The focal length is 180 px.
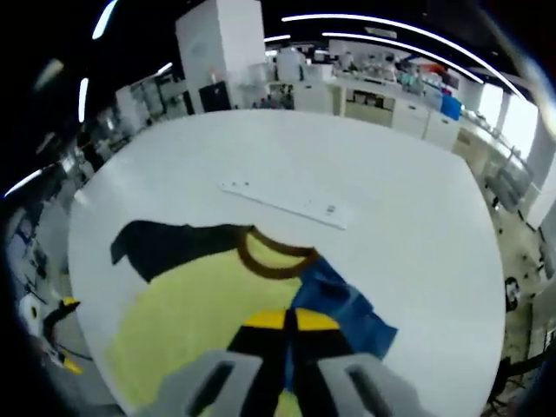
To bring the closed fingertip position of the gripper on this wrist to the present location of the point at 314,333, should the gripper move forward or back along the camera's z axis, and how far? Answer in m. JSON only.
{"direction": "back", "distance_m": 0.047}

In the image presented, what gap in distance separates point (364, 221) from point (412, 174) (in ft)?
0.858

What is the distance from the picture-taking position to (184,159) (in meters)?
0.558

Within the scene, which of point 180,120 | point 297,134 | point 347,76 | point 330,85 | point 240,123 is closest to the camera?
point 297,134

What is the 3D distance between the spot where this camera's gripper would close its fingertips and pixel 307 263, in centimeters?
14.6

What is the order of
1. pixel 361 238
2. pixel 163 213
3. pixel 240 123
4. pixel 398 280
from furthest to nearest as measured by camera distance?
pixel 240 123, pixel 163 213, pixel 361 238, pixel 398 280

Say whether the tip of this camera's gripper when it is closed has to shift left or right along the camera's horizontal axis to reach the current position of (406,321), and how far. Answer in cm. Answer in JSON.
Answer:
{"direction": "right", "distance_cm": 16.7}

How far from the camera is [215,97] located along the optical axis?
6.134ft

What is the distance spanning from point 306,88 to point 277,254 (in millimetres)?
2128

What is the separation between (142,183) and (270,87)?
3.021 metres

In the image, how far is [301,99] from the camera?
181.0 centimetres

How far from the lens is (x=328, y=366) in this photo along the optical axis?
0.053m

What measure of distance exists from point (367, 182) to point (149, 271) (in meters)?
0.519

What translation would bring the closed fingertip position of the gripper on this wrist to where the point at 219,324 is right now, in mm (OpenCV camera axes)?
(-108, 91, 94)

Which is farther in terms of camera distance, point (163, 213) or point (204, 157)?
point (204, 157)

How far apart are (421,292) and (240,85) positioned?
2882 mm

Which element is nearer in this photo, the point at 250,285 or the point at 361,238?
the point at 250,285

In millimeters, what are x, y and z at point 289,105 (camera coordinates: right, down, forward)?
(43, -1601, 2116)

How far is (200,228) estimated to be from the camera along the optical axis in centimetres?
34.1

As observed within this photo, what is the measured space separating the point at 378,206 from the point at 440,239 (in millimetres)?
159

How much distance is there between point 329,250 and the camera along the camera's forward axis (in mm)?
292

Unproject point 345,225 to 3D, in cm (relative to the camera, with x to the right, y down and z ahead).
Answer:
(10.7, 0.5, 32.1)

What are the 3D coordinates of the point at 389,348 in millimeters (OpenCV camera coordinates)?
(144, 175, 179)

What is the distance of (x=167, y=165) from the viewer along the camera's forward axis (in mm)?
552

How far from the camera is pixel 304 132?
0.587m

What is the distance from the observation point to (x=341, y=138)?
0.543 metres

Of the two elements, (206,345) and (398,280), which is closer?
(206,345)
